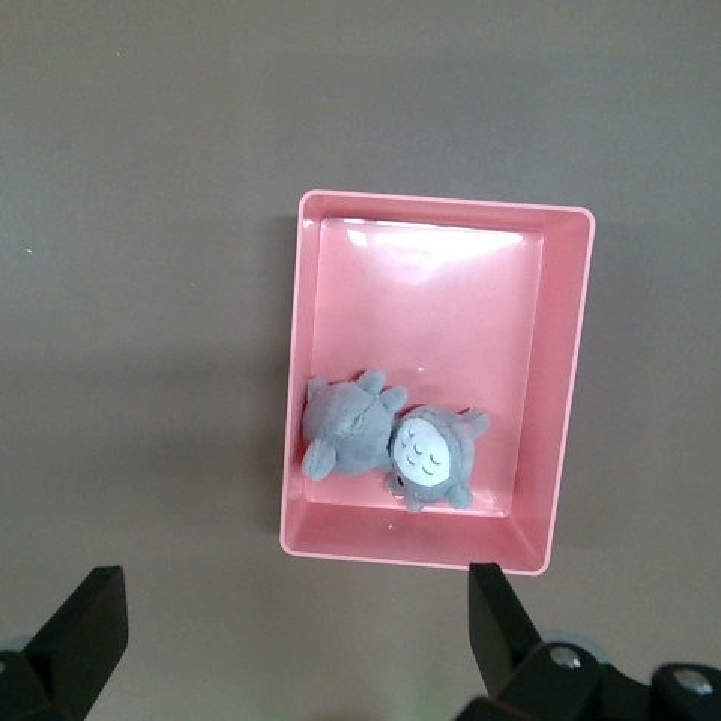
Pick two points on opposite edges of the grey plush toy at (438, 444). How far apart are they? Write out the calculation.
True size ≈ 8.8 cm
Opposite edges: (431, 501), (443, 409)
Size in pixels = sqrt((443 - 431)^2 + (501 - 409)^2) = 93 px
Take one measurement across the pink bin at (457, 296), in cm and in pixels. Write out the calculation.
True size ≈ 32.4 cm
Opposite edges: (423, 565), (448, 200)
Size in pixels = sqrt((448 - 423)^2 + (565 - 200)^2) = 366 px
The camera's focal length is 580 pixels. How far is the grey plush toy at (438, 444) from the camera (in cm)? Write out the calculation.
Depth = focal length * true size / size in pixels = 580 * 8.8 / 93 = 54.9 cm
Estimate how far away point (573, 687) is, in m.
0.096
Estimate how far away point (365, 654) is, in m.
0.644
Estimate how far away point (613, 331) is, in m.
0.572
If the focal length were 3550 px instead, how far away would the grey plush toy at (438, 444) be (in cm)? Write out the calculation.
Depth = focal length * true size / size in pixels = 3550 * 8.8 / 93 = 335.9 cm
